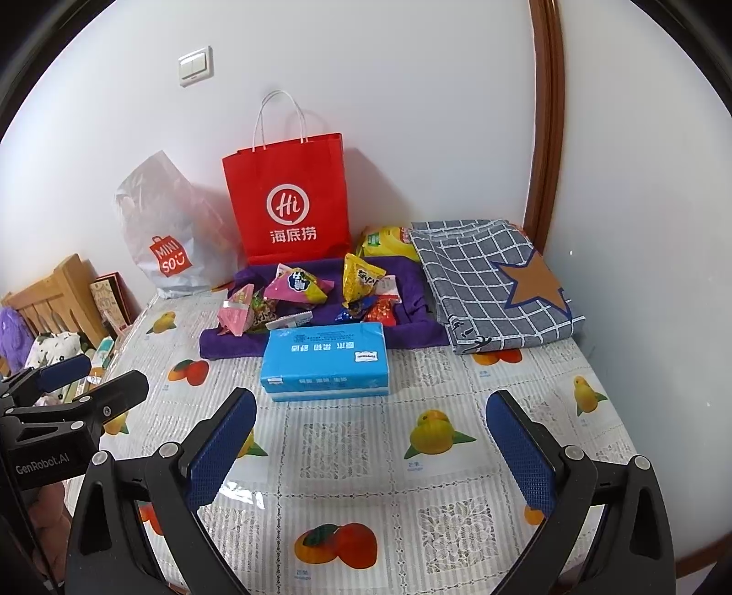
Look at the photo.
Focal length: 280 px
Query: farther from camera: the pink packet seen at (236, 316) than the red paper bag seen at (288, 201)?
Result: Nope
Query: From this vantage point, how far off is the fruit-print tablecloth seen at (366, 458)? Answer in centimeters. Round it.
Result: About 28 cm from the camera.
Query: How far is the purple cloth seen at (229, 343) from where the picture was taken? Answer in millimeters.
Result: I'd estimate 392 mm.
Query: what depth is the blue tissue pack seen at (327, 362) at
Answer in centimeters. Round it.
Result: Around 32 cm.
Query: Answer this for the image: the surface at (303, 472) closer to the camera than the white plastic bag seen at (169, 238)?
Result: Yep
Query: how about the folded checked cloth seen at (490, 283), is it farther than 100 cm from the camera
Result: Nope
